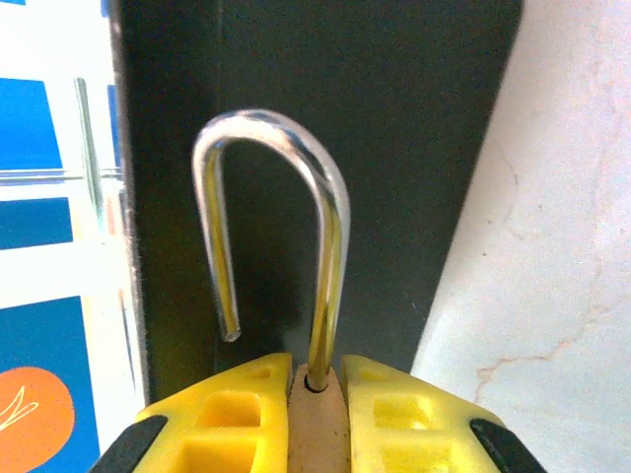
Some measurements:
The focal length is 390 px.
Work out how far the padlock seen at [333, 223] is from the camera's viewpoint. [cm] 6.4 cm
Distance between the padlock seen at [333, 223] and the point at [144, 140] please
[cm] 3.6 cm
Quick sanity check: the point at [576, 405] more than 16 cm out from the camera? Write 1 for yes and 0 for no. 0
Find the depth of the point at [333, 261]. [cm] 6.8 cm
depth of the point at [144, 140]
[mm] 66 mm
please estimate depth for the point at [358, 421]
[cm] 6.3 cm
